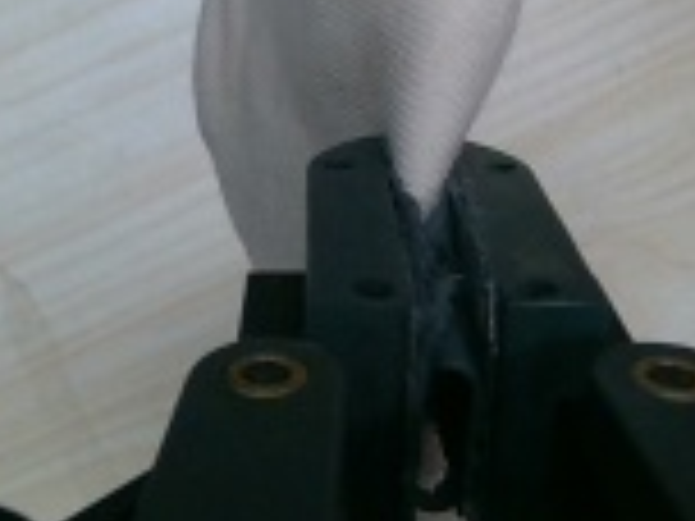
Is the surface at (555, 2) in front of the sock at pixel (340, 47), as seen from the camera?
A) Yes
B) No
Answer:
B)
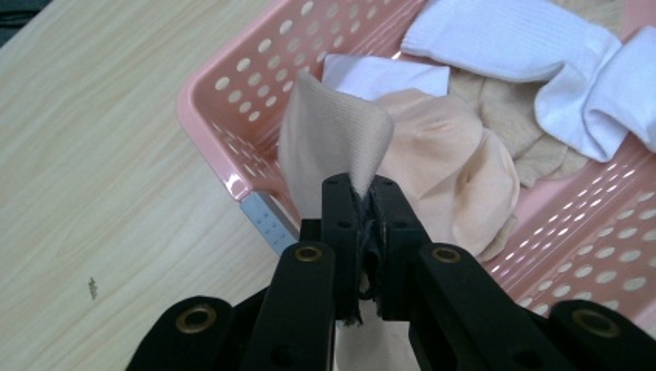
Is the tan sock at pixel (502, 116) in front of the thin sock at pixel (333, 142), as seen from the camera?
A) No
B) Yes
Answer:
A)
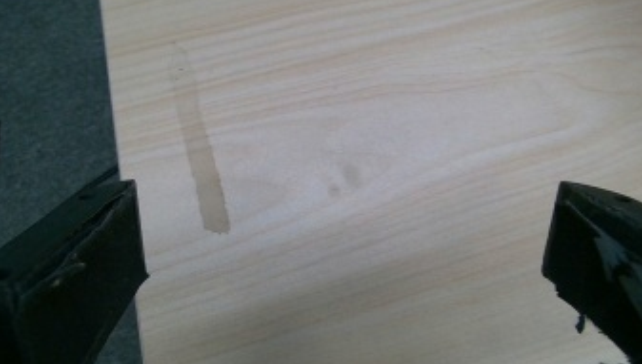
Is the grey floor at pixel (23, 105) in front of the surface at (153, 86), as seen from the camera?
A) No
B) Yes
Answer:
A)
